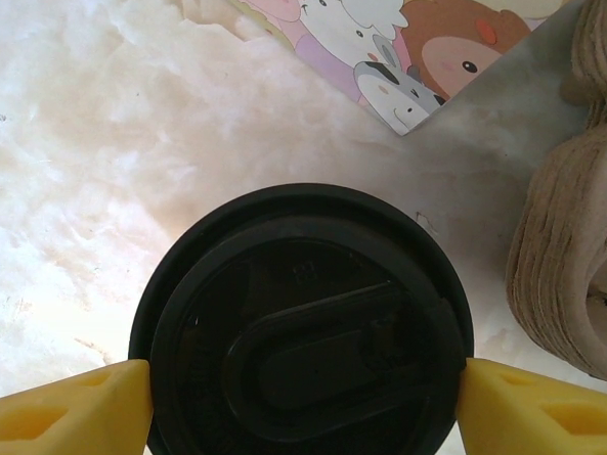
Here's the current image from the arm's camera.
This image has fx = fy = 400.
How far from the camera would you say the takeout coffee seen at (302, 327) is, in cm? approx. 8.6 centimeters
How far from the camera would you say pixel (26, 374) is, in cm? approx. 20.8 centimeters
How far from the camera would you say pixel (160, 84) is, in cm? approx. 21.2 centimeters
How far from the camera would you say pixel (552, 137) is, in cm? approx. 22.0 centimeters
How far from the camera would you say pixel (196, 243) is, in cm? approx. 9.3 centimeters
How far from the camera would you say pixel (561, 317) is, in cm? approx. 14.6 centimeters
